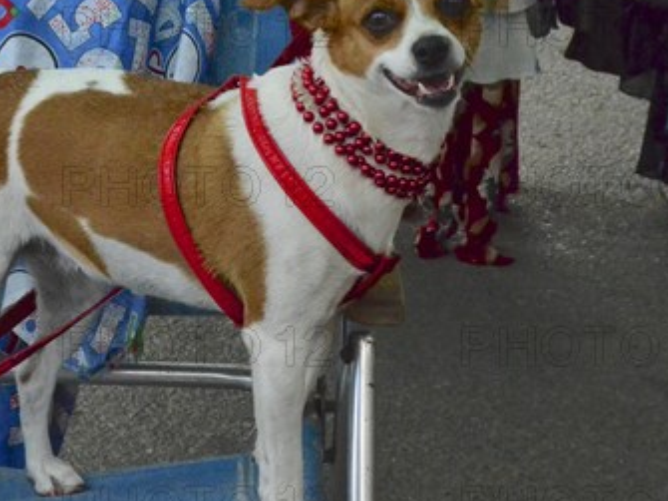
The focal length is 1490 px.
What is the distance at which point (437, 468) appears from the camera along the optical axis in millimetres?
2338

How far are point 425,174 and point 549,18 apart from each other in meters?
1.51

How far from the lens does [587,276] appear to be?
300 centimetres

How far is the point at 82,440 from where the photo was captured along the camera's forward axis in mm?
2377

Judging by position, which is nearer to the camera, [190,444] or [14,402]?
[14,402]

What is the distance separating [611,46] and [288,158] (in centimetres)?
158

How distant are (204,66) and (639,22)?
1309 mm

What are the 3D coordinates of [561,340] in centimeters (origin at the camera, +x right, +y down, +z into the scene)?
(42, 16, 275)

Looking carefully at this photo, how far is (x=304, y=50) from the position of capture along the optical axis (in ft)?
4.85

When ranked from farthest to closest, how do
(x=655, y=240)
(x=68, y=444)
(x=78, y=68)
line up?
(x=655, y=240), (x=68, y=444), (x=78, y=68)

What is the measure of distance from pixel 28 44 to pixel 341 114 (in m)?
0.50

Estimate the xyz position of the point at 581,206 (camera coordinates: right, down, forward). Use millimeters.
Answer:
(546, -97, 3321)

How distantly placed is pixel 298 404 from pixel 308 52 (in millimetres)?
364

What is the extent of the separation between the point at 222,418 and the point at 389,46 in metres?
1.34

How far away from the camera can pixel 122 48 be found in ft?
5.28

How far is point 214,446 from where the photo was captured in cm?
237

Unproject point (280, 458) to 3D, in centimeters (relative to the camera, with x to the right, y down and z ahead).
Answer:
(-5, 18, 132)

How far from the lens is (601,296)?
2.92m

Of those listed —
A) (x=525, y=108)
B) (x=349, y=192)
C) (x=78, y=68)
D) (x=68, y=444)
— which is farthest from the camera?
(x=525, y=108)

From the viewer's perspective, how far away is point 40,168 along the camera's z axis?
1371 millimetres

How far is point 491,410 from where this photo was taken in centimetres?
251

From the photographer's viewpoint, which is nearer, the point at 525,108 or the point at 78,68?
the point at 78,68

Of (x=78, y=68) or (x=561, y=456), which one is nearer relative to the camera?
(x=78, y=68)
